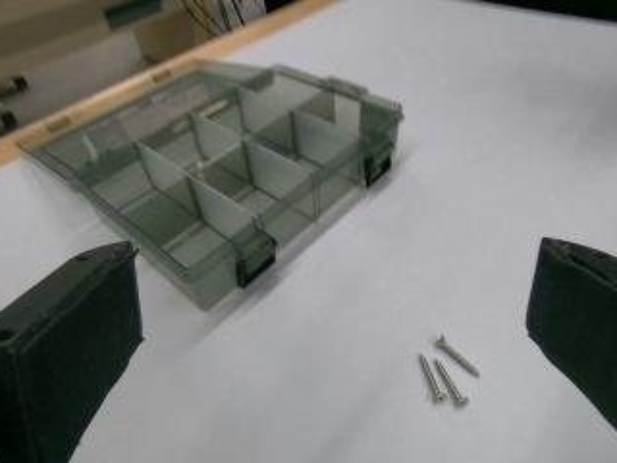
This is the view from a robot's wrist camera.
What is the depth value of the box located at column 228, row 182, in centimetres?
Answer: 28.8 centimetres
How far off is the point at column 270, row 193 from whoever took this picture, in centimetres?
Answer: 29.8 centimetres
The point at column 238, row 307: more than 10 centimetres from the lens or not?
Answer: Yes
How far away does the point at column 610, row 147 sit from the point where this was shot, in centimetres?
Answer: 32.1 centimetres
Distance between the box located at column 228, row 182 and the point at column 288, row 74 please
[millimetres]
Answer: 127 millimetres
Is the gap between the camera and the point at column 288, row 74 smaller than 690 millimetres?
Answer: Yes
